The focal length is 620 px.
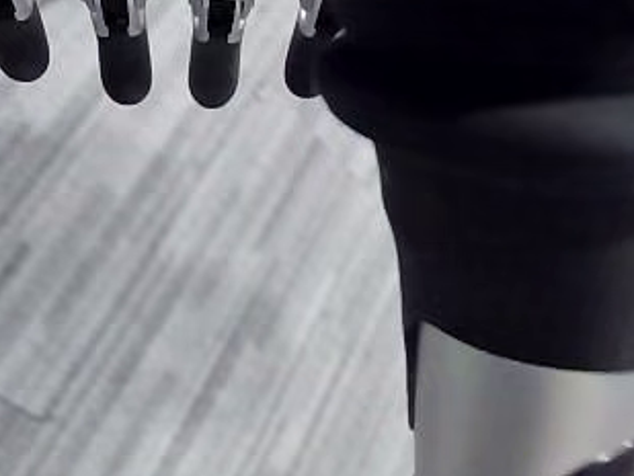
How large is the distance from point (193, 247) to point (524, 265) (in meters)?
0.676

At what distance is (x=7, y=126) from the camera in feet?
1.916

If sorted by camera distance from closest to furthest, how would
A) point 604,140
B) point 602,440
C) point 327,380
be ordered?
point 604,140 < point 602,440 < point 327,380

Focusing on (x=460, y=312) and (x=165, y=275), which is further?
(x=165, y=275)

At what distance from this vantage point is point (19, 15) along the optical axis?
141 millimetres

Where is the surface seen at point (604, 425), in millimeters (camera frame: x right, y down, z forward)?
(32, 21, 77)

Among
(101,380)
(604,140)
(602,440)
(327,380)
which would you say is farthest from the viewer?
(327,380)

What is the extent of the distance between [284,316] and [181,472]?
0.711 feet

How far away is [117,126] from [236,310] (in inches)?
10.41

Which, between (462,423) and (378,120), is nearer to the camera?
(378,120)

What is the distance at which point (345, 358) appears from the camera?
34.54 inches

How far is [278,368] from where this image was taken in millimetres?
805

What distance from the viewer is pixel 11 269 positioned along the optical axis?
594 millimetres

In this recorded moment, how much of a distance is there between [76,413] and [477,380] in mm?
649

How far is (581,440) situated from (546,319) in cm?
1.9

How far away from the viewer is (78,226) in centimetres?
63.4

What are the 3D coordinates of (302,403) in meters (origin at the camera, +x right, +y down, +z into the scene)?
(-0.023, 0.212, 0.832)

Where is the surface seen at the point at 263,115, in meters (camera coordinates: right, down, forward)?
(-0.069, -0.155, 0.776)

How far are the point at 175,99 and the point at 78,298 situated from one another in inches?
9.76

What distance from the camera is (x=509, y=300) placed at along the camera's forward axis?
0.226 feet

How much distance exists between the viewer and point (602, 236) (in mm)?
61

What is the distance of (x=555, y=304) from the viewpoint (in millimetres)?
68

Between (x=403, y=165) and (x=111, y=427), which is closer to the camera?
(x=403, y=165)
